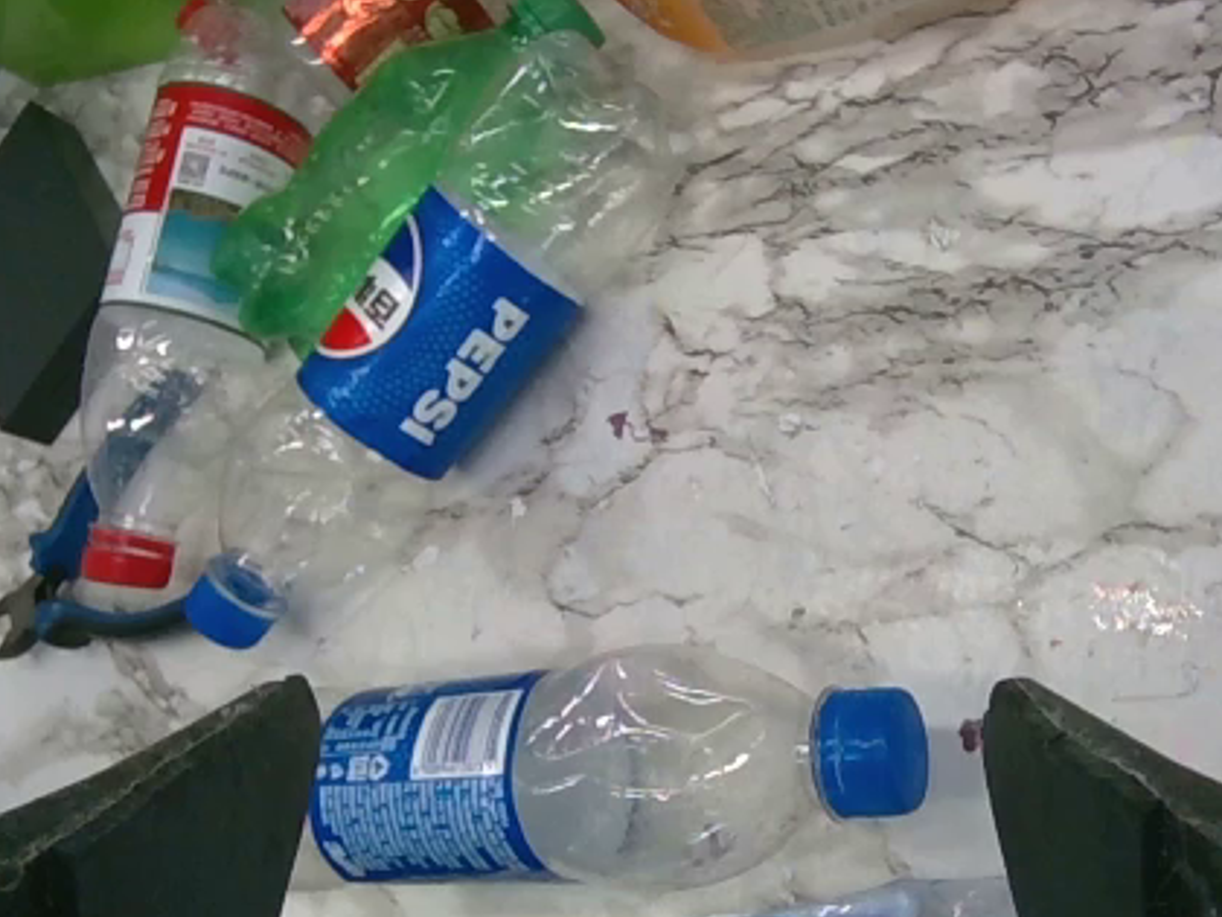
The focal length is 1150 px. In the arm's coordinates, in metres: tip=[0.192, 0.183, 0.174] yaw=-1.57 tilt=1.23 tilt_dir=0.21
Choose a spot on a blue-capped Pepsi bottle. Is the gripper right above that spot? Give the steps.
Blue-capped Pepsi bottle: pixel (548, 196)
Spot straight below the gripper: (1002, 803)
Error right in the picture ≈ -0.108 m
Error up in the picture ≈ 0.186 m
Picture right, in the arm's axes = (cos(yaw), sin(yaw)) = (cos(-1.57), sin(-1.57)) = (0.001, -1.000)
Picture up, in the arm's axes = (-sin(yaw), cos(yaw)) = (1.000, 0.001)
Move = error right × picture right + error up × picture up = -0.108 × (0.001, -1.000) + 0.186 × (1.000, 0.001) = (0.186, 0.108) m
Target = tip + move = (0.192, 0.183) + (0.186, 0.108) = (0.378, 0.291) m
Distance to move = √(0.186² + 0.108²) = 0.215 m
Lined up (within 0.02 m)? 0.215 ≥ 0.02, so no
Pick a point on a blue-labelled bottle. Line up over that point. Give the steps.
Blue-labelled bottle: pixel (659, 764)
Spot straight below the gripper: (1002, 803)
Error right in the picture ≈ -0.067 m
Error up in the picture ≈ 0.010 m
Picture right, in the arm's axes = (cos(yaw), sin(yaw)) = (cos(-1.57), sin(-1.57)) = (0.001, -1.000)
Picture up, in the arm's axes = (-sin(yaw), cos(yaw)) = (1.000, 0.001)
Move = error right × picture right + error up × picture up = -0.067 × (0.001, -1.000) + 0.010 × (1.000, 0.001) = (0.010, 0.067) m
Target = tip + move = (0.192, 0.183) + (0.010, 0.067) = (0.202, 0.250) m
Distance to move = √(0.010² + 0.067²) = 0.068 m
Lined up already (within 0.02 m)? 0.068 ≥ 0.02, so no
